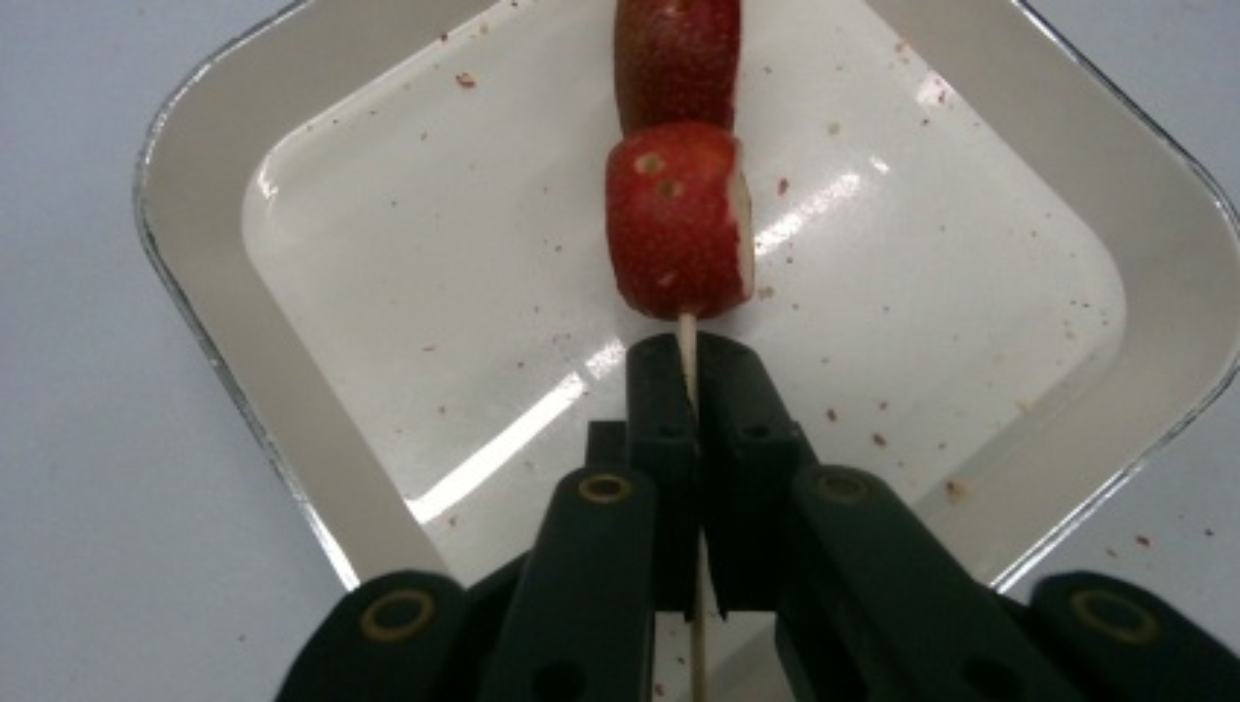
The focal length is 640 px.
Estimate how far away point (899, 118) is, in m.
0.128
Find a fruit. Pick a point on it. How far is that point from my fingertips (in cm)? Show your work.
Where the fingertips would meet: at (674, 393), depth ≈ 11.4 cm
Fruit: at (677, 197), depth ≈ 8.5 cm
Forward = object depth - fingertip depth = 8.5 - 11.4 = -2.9 cm
Right of the fingertips ≈ -0.2 cm
Down from the fingertips ≈ -2.8 cm
Total distance = sqrt(forward^2 + right^2 + down^2) = sqrt((-2.9)^2 + (-0.2)^2 + (-2.8)^2) = 4.0 cm
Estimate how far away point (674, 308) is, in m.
0.091
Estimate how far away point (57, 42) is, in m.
0.136
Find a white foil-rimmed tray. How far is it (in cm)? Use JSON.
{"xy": [987, 323], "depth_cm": 11.8}
